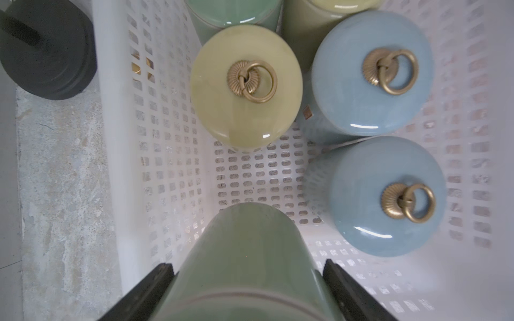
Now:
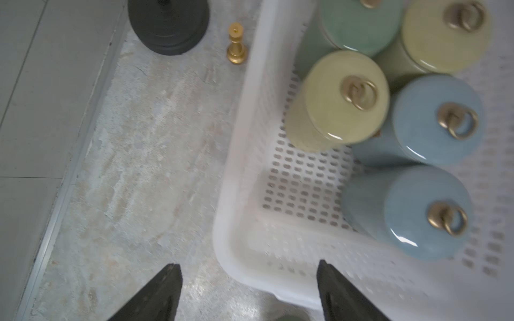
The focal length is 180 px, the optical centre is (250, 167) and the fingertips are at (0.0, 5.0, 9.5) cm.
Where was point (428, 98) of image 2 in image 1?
[348, 52]
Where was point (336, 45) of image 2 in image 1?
[215, 25]
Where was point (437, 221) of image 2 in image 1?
[396, 208]
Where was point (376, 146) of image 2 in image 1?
[314, 126]
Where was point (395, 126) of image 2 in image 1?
[318, 102]
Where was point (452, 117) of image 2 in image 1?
[381, 69]
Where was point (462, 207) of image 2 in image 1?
[426, 182]
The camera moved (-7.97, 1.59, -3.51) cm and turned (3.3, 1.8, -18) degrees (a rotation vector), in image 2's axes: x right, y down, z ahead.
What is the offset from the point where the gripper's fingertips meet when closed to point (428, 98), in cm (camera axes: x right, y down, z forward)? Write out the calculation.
Match in image 1: (348, 52)
Lens distortion: small
Without the rotation = (348, 52) rotated by (-3.3, -1.8, 18) degrees = (366, 101)
Shift in x = 366 - 428 = -62 px
Pixels from centre = 366 - 250 = 116 px
Depth = (focal length * move right - pixels from centre * move ahead) / shift = (180 * (-7.97) - 116 * (-3.51)) / (-62) = (-1434.6 - (-407.16)) / (-62) = -1027.44 / (-62) = 16.6 cm
Right of the camera ≈ 16.5 cm
Down from the camera ≈ -5.9 cm
Offset = (right, down, depth) - fingertips = (16.5, -5.9, 16.6) - (0.0, 5.0, 9.5) = (16.5, -10.9, 7.1) cm
Between the fingers? no
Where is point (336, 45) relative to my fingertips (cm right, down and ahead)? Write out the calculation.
Match in image 1: (215, 25)
Lens distortion: small
Without the rotation = (215, 25) rotated by (-3.3, -1.8, 18) degrees = (253, 36)
Shift in x = 253 - 336 = -83 px
Pixels from centre = 253 - 250 = 3 px
Depth = (focal length * move right - pixels from centre * move ahead) / shift = (180 * (-7.97) - 3 * (-3.51)) / (-83) = (-1434.6 - (-10.53)) / (-83) = -1424.07 / (-83) = 17.2 cm
Right of the camera ≈ 8.2 cm
Down from the camera ≈ -11.0 cm
Offset = (right, down, depth) - fingertips = (8.2, -11.0, 17.2) - (0.0, 5.0, 9.5) = (8.2, -16.0, 7.7) cm
Between the fingers? no
